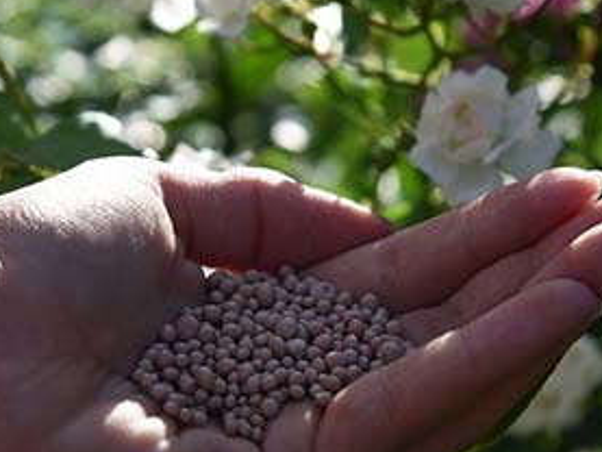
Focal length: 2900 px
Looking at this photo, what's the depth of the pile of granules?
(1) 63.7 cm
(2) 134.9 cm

(1)

